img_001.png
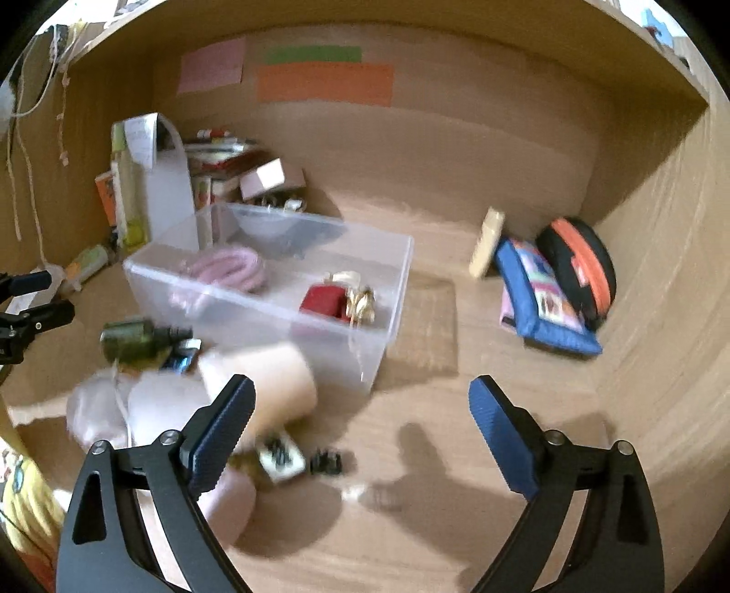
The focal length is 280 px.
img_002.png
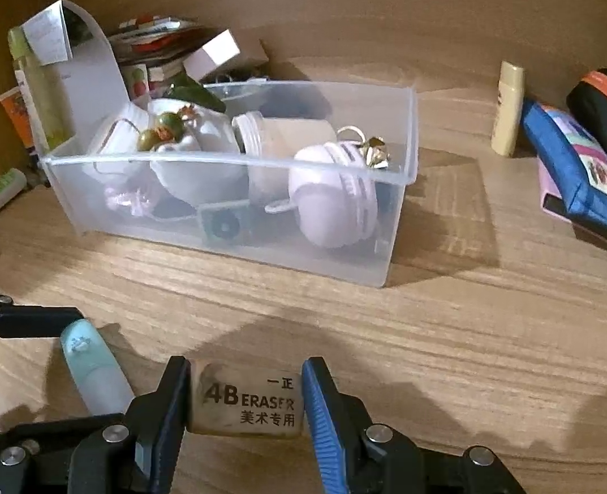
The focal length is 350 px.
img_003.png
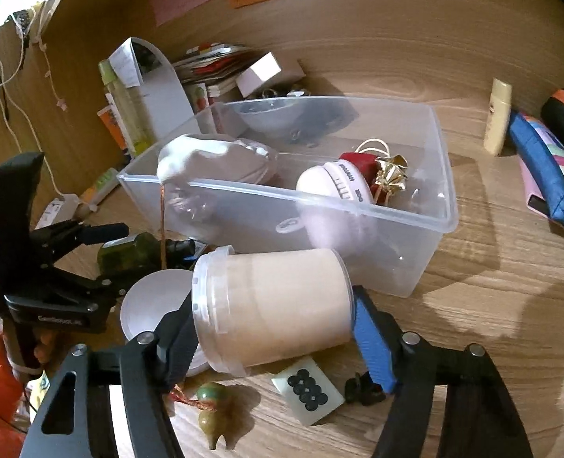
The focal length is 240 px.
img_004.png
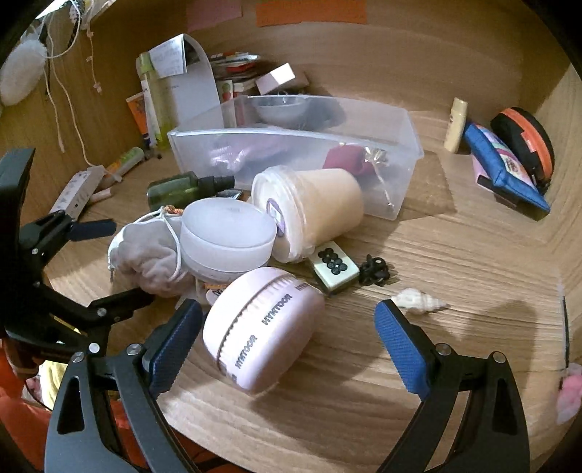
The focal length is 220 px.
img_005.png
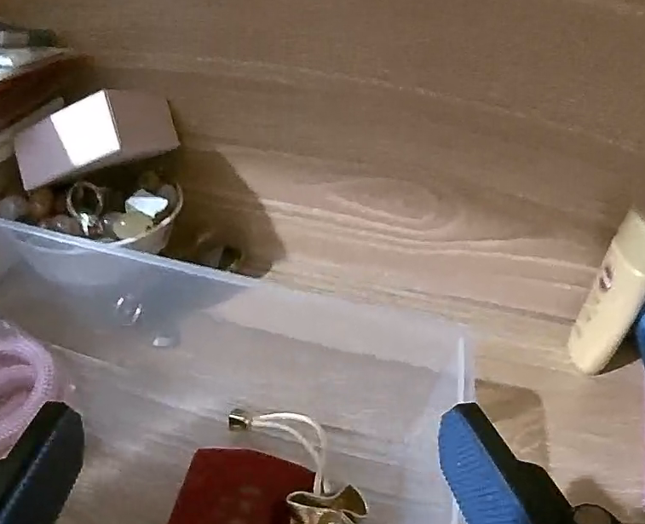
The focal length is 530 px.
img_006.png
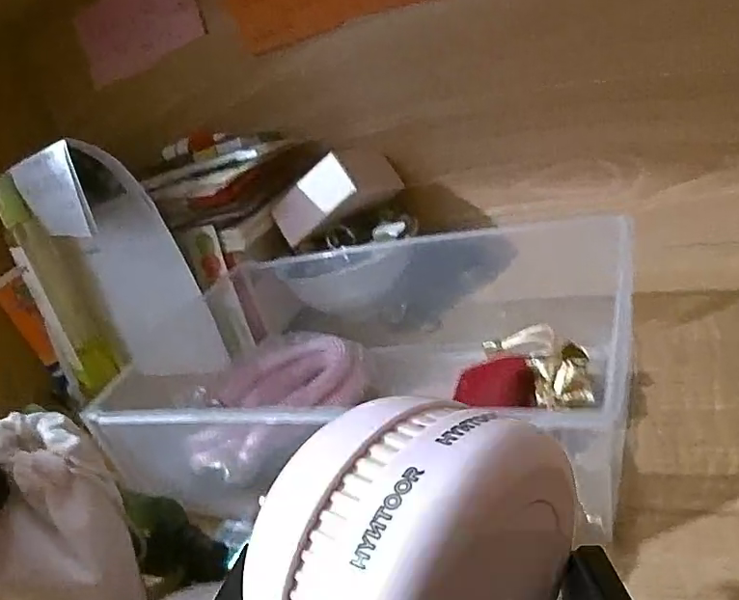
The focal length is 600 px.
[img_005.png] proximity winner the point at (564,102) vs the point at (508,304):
The point at (564,102)
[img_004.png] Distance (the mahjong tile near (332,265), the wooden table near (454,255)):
12.1 cm
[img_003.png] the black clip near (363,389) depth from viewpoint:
9.9 cm
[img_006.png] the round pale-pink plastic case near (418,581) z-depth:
6.8 cm
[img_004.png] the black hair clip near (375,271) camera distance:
14.9 cm
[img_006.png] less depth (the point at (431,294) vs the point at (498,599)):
The point at (498,599)
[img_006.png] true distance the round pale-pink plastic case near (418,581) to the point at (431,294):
28.9 cm
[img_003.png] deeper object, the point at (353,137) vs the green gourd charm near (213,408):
The point at (353,137)
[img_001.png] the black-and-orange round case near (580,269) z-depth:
23.6 cm
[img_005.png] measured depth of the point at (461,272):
33.1 cm
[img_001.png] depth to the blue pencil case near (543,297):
25.4 cm
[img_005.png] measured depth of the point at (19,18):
28.4 cm
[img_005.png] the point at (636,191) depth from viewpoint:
28.0 cm
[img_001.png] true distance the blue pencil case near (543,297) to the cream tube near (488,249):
11.7 cm
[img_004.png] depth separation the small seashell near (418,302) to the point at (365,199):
6.7 cm
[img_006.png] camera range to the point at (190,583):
24.8 cm
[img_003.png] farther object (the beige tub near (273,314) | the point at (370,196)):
The point at (370,196)
